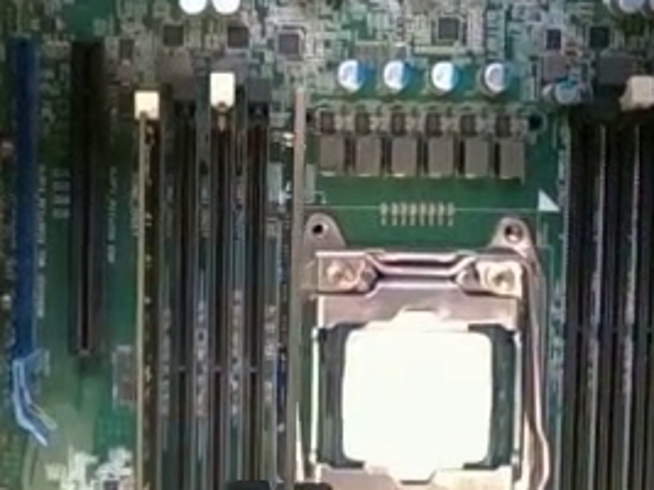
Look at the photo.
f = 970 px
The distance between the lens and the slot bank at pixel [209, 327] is 279 mm.
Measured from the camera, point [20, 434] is 279 mm away.
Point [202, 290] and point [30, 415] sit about 61 mm from each other.
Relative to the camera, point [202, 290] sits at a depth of 278 mm.
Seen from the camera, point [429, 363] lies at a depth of 283 mm.
